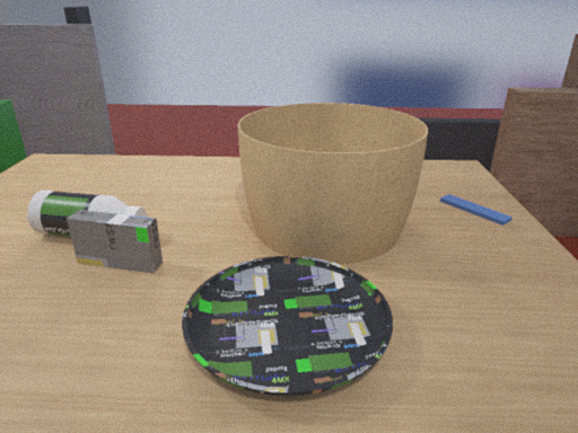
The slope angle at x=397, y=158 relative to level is 90°.
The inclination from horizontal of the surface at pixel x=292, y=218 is 83°.
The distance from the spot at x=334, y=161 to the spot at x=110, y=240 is 0.23 meters.
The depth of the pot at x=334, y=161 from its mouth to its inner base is 0.12 meters.
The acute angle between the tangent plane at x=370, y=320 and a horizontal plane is 23°.
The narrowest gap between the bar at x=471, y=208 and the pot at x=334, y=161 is 0.08 meters.
